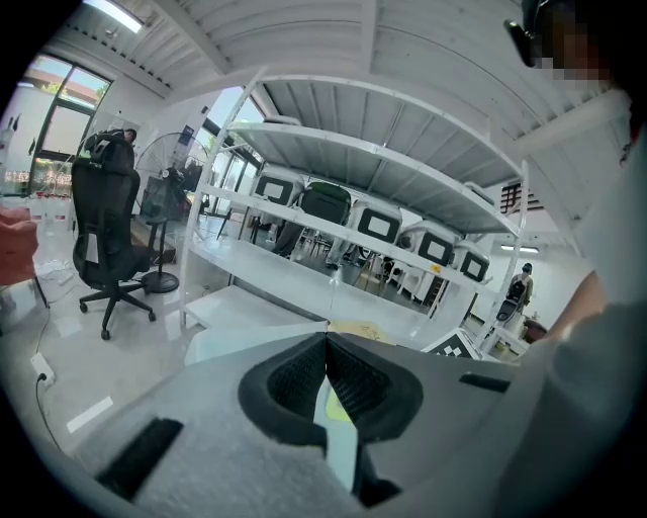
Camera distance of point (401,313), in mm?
1026
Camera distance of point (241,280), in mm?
1440
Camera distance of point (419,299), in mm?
2977
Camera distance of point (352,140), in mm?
604
